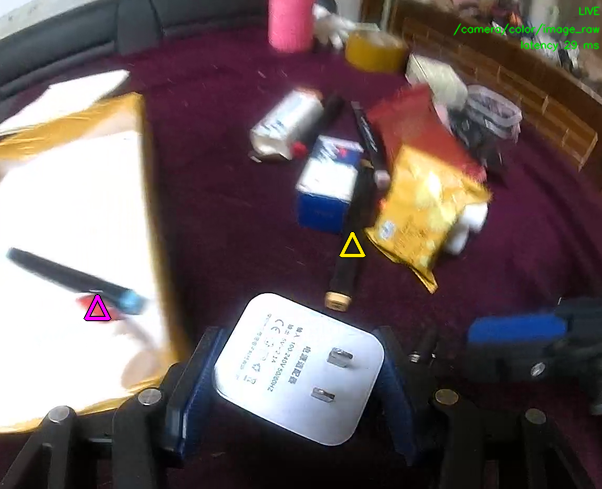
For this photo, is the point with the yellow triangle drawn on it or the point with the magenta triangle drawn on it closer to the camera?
the point with the magenta triangle drawn on it

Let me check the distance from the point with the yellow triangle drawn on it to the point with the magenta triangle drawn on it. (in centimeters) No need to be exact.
around 16 centimetres

